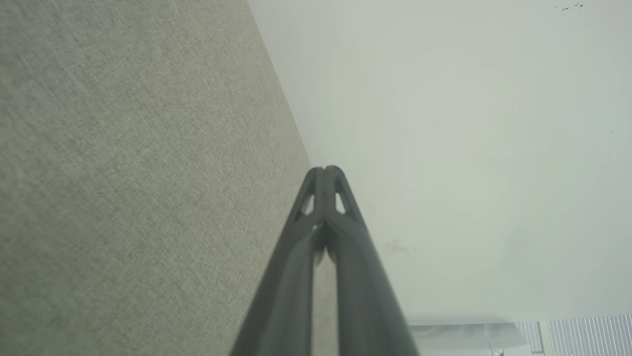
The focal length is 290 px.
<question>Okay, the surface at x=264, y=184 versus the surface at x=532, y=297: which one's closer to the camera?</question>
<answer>Pretty sure it's the surface at x=264, y=184.</answer>
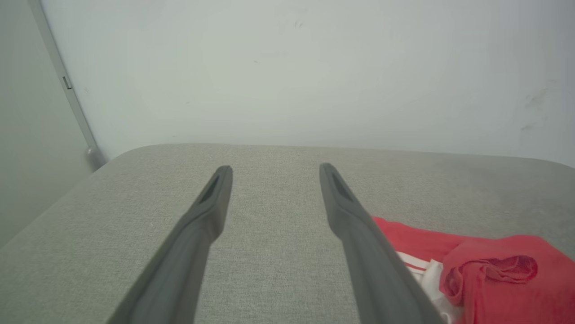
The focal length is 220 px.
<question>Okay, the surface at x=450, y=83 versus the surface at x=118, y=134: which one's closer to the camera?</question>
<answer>Pretty sure it's the surface at x=450, y=83.</answer>
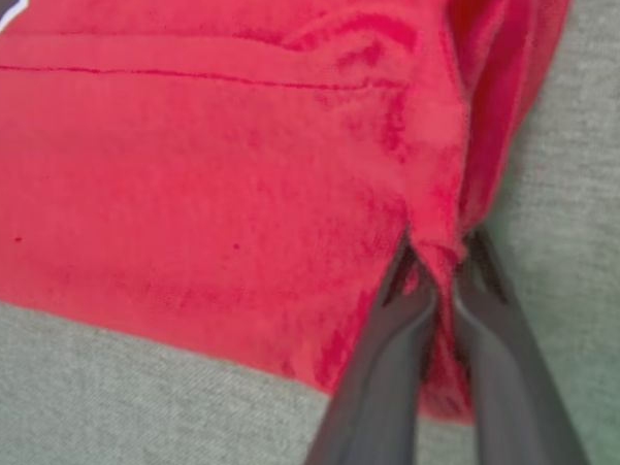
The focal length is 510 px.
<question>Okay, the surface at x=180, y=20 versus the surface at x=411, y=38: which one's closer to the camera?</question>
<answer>Pretty sure it's the surface at x=411, y=38.</answer>
